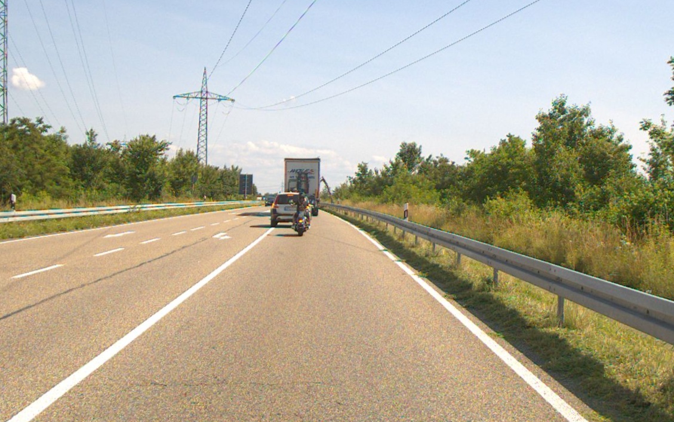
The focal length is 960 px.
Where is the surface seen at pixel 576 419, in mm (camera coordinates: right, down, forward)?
(1643, 1360, 6618)

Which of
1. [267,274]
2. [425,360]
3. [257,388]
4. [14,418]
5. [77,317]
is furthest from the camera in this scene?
[267,274]

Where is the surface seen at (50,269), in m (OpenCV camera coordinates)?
(-5.36, 1.04, 18.11)

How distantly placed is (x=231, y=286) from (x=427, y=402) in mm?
8560

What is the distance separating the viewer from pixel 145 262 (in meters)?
20.2

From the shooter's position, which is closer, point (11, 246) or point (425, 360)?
point (425, 360)

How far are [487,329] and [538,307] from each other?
1.36 m

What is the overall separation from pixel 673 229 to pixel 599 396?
1338 centimetres

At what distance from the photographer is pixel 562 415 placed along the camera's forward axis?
6.74 metres

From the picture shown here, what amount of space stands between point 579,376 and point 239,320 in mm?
4670

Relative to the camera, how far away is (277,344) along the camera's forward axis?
31.6ft

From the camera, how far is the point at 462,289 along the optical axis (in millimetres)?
14991

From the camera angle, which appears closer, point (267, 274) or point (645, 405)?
point (645, 405)

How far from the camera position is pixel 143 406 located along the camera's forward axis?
6.79 meters

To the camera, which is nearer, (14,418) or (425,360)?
(14,418)

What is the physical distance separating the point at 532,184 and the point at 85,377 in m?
34.1

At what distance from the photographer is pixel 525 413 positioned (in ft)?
22.1

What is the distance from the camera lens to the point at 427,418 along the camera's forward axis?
653 centimetres

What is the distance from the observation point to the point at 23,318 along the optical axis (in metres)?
11.3

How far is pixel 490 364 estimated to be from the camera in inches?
339

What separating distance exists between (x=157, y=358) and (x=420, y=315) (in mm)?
4212

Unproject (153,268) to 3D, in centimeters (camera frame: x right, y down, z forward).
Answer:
(-359, 106, 1889)

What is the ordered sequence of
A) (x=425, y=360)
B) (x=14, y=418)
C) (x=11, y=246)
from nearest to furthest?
(x=14, y=418) → (x=425, y=360) → (x=11, y=246)
